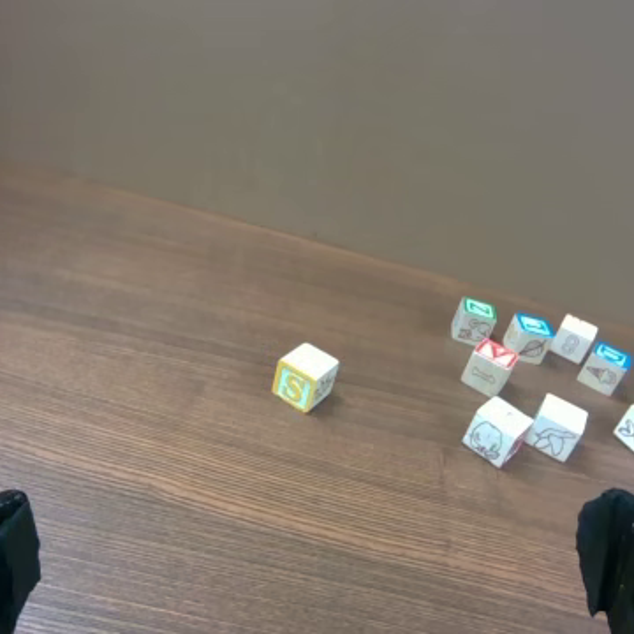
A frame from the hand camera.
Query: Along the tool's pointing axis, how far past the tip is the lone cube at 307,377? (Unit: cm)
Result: 24 centimetres more.
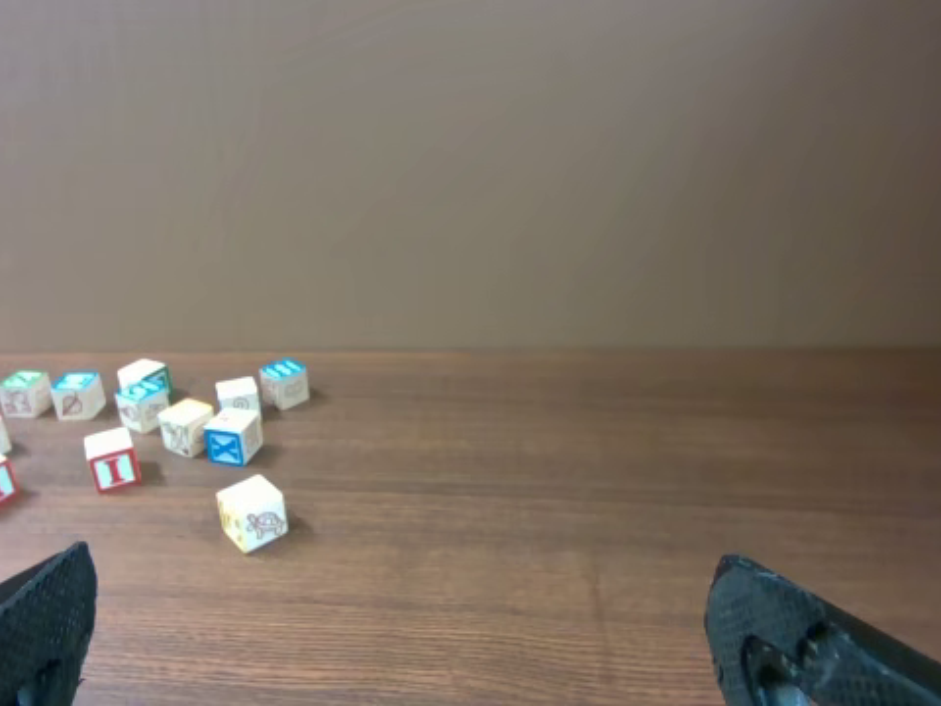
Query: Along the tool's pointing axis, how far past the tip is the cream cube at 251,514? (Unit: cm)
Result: 22 centimetres more.
